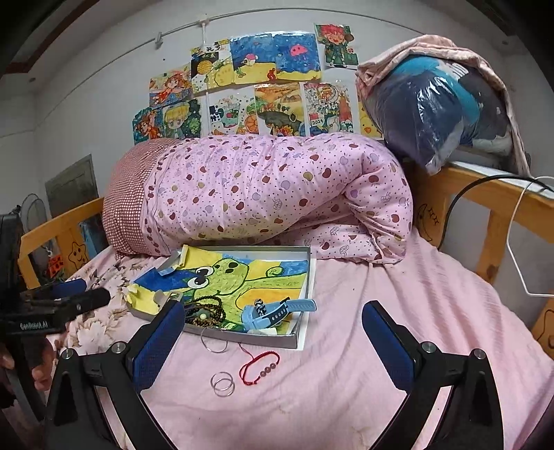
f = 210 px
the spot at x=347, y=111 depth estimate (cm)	99.9
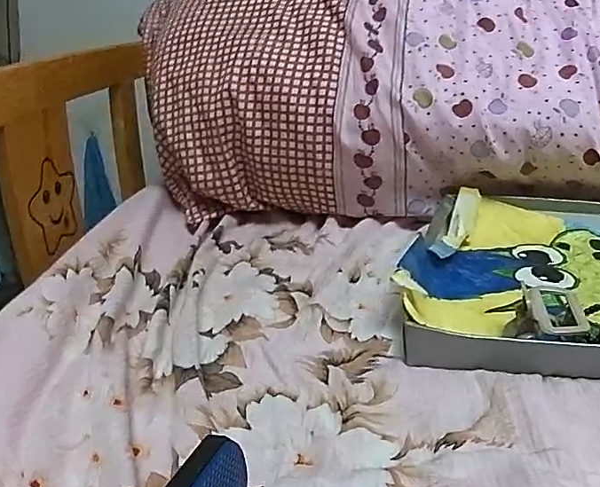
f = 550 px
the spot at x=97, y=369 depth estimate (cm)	37.2
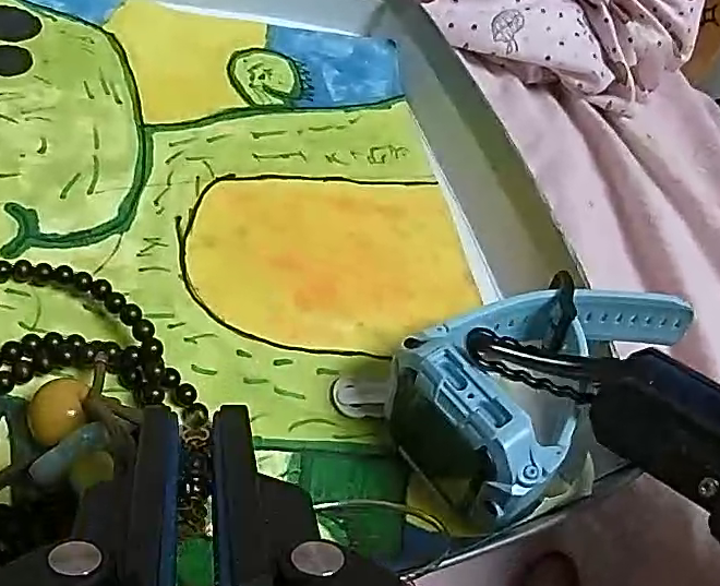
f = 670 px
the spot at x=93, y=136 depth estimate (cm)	20.7
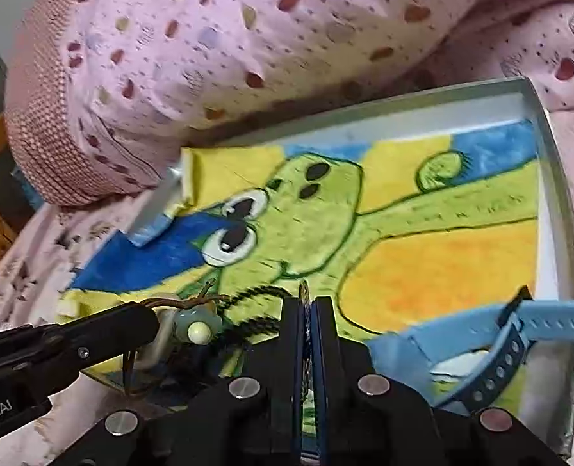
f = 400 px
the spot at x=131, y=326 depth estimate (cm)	16.2
